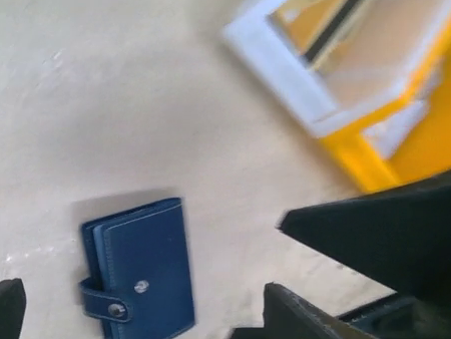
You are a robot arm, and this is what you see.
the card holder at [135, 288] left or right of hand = left
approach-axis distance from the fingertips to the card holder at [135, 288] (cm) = 8
